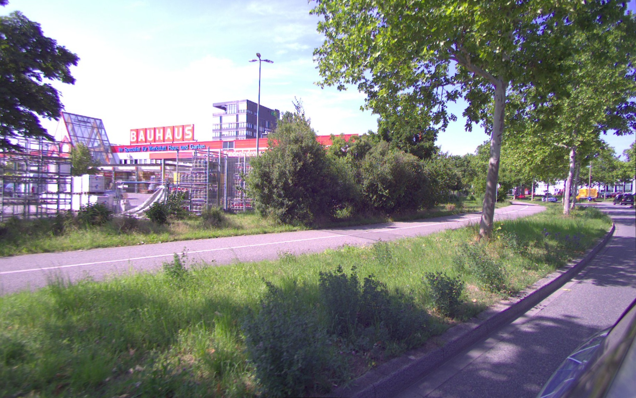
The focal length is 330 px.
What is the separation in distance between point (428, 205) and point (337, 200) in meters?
9.49

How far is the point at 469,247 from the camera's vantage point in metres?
7.90

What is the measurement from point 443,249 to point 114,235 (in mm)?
8464

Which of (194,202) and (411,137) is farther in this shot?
(411,137)

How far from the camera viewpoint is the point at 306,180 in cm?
1279

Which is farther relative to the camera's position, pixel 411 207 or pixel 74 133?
pixel 74 133

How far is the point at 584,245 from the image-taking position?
8793 mm

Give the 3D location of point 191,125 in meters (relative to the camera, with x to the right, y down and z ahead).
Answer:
(-21.50, -11.88, 58.06)

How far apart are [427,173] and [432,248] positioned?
43.3 feet

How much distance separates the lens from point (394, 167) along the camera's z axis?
1669cm

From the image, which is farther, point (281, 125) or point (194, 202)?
point (194, 202)

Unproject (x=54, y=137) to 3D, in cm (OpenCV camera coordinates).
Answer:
(-1136, -245, 1443)

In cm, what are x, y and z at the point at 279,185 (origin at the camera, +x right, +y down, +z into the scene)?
(-126, -36, 1223)

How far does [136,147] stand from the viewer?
6448cm

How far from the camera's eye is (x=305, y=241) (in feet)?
30.6

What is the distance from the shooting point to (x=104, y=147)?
221 feet

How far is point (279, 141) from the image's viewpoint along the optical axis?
12868 millimetres

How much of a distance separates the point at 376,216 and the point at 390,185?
170 centimetres

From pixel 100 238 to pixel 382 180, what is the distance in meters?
12.4

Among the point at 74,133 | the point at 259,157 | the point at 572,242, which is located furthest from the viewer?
the point at 74,133

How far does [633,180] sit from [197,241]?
324ft

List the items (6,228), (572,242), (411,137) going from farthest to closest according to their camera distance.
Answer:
(411,137)
(572,242)
(6,228)

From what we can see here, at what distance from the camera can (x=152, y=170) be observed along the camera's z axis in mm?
57460
